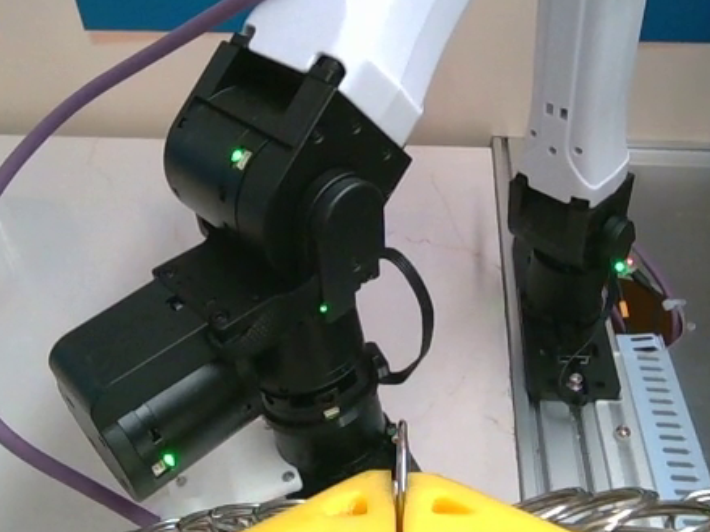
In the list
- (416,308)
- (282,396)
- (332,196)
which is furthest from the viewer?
(416,308)

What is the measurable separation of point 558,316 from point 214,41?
1.700 ft

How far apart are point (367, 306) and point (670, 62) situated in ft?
1.508

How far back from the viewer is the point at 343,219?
0.730 ft

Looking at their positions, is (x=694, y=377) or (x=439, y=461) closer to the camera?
(x=439, y=461)

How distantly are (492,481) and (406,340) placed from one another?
0.143 metres

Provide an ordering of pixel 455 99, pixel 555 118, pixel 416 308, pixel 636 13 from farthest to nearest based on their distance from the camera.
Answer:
pixel 455 99 → pixel 416 308 → pixel 555 118 → pixel 636 13

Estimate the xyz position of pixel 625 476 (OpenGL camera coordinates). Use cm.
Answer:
(18.5, -14.4, -42.2)

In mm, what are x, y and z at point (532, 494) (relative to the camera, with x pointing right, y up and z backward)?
(120, -153, -418)

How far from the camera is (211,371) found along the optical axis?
9.36 inches

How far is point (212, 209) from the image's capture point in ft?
0.791

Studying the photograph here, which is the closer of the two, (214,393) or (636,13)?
(214,393)

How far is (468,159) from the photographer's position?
751 millimetres

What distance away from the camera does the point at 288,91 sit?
0.756ft

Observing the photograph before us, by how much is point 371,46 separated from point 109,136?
0.735 meters

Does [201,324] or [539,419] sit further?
[539,419]

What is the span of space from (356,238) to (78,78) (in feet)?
2.372

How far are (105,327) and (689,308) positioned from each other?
49.2cm

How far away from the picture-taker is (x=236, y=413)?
0.824ft

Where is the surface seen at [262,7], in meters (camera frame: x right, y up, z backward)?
(-0.035, 0.100, -0.249)

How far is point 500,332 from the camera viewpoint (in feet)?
1.751

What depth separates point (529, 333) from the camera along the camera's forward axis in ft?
1.693

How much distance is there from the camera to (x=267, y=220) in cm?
21.7
